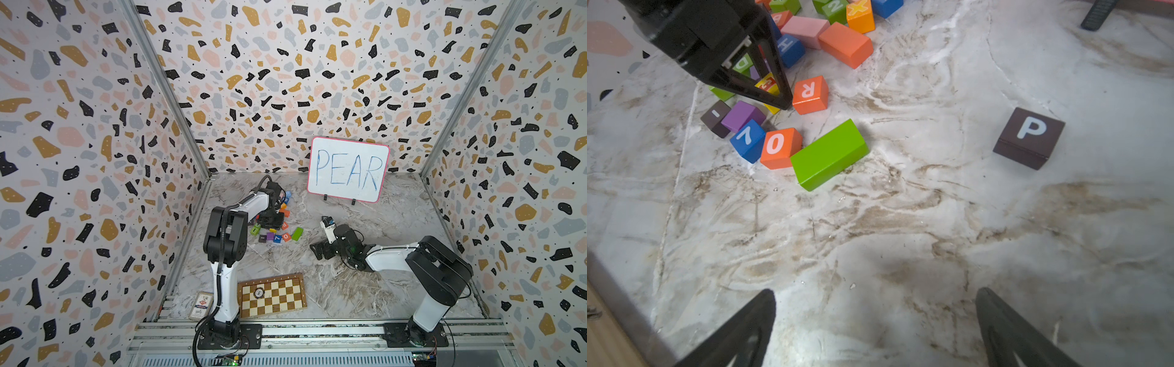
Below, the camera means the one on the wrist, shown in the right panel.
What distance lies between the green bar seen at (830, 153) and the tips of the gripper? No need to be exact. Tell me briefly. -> Looks like 4 inches.
